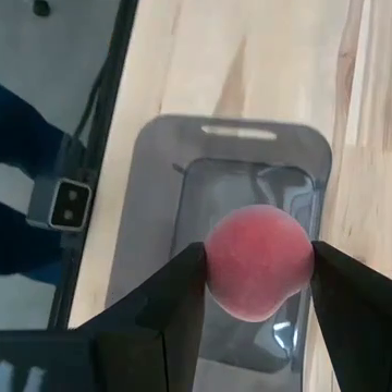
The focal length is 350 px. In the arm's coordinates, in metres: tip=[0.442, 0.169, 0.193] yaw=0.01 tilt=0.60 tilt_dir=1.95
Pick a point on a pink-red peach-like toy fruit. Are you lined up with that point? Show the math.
Pink-red peach-like toy fruit: pixel (258, 261)
Going straight down, the gripper lands at: (262, 256)
Error right in the image ≈ 0.000 m
Error up in the image ≈ -0.002 m
Image right, in the arm's axes = (cos(yaw), sin(yaw)) = (cos(0.01), sin(0.01)) = (1.000, 0.010)
Image up, in the arm's axes = (-sin(yaw), cos(yaw)) = (-0.010, 1.000)
Move = error right × image right + error up × image up = 0.000 × (1.000, 0.010) + (-0.002) × (-0.010, 1.000) = (0.000, -0.002) m
New position = tip + move = (0.442, 0.169) + (0.000, -0.002) = (0.442, 0.167) m
Distance to move = √(0.000² + (-0.002)²) = 0.002 m
Lined up (within 0.02 m)? 0.002 < 0.02, so yes
